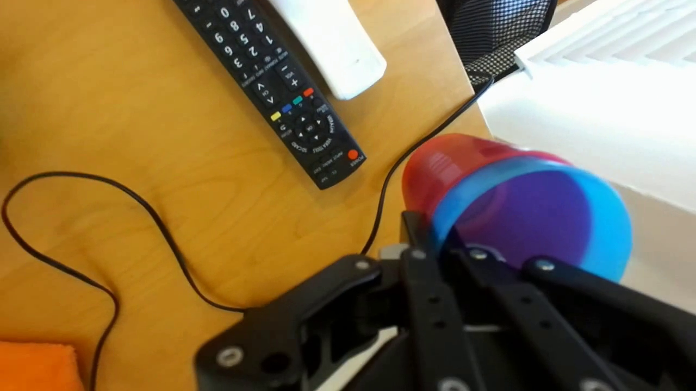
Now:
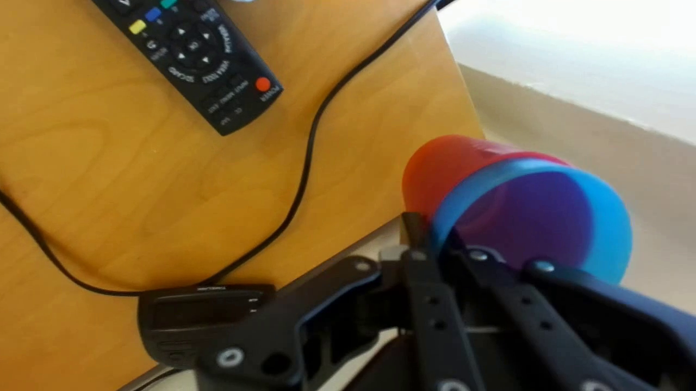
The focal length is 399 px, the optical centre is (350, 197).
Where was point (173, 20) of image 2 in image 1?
[298, 112]
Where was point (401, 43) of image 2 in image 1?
[452, 125]
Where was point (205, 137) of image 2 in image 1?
[304, 191]
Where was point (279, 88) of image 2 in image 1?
[364, 157]
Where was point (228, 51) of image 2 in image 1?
[332, 132]
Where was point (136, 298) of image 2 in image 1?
[237, 314]
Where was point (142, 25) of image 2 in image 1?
[279, 115]
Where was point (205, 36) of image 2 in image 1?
[318, 122]
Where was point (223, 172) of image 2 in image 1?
[314, 217]
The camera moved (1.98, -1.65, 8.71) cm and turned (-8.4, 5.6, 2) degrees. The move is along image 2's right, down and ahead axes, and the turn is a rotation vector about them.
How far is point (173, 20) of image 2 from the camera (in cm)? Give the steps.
Match in image 1: (298, 112)
Lens distortion: small
Corrected for the turn = (298, 112) rotated by (8.4, -5.6, -2) degrees = (250, 49)
Disparity in x = 250 - 173 = 77 px
Pixels from centre = 250 - 350 = -100 px
Depth = (focal length * move right - pixels from centre * move ahead) / disparity = (399 * 1.98 - (-100) * 8.71) / 77 = (790.02 - (-871)) / 77 = 1661.02 / 77 = 21.6 cm
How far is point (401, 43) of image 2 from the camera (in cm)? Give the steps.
Match in image 1: (452, 125)
Lens distortion: small
Corrected for the turn = (452, 125) rotated by (8.4, -5.6, -2) degrees = (411, 62)
Disparity in y = 62 - 43 = 19 px
Pixels from centre = 62 - 197 = -135 px
Depth = (focal length * move down - pixels from centre * move ahead) / disparity = (399 * (-1.65) - (-135) * 8.71) / 19 = (-658.35 - (-1175.85)) / 19 = 517.5 / 19 = 27.2 cm
